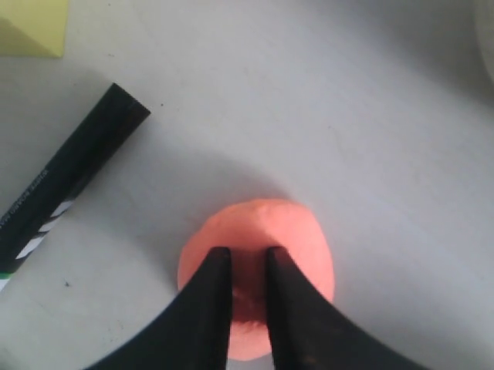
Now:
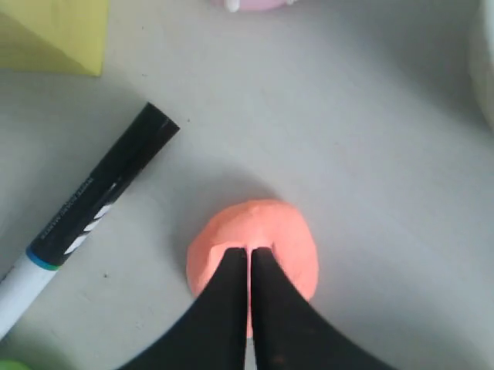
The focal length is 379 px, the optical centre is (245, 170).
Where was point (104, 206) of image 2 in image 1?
[63, 203]
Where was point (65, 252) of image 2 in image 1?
[18, 256]
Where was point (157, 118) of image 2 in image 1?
[122, 99]
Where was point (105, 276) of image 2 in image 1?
[67, 285]
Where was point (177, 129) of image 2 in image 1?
[148, 113]
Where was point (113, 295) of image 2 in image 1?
[75, 306]
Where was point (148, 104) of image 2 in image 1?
[113, 85]
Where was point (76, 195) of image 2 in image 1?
[30, 190]
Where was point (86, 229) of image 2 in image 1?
[41, 229]
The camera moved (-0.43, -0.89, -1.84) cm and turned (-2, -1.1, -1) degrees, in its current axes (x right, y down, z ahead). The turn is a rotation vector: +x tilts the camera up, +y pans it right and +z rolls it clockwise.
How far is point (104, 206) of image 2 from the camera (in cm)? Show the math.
Same point in image 1: (63, 203)
Lens distortion: small
With the camera's turn undone = (63, 203) rotated by (2, 1.1, 1) degrees = (72, 186)
Shift in x = 72 - 104 = -32 px
Pixels from centre = 72 - 245 = -173 px
Depth = (focal length × move right - pixels from centre × move ahead) / shift = (379 × (-0.43) - (-173) × (-1.84)) / (-32) = (-162.97 - 318.32) / (-32) = -481.29 / (-32) = 15.0 cm
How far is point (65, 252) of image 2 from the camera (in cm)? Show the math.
Same point in image 1: (18, 256)
Lens distortion: small
With the camera's turn undone = (18, 256) rotated by (2, 1.1, 1) degrees = (28, 237)
Shift in x = 28 - 65 = -37 px
Pixels from centre = 28 - 245 = -217 px
Depth = (focal length × move right - pixels from centre × move ahead) / shift = (379 × (-0.43) - (-217) × (-1.84)) / (-37) = (-162.97 - 399.28) / (-37) = -562.25 / (-37) = 15.2 cm
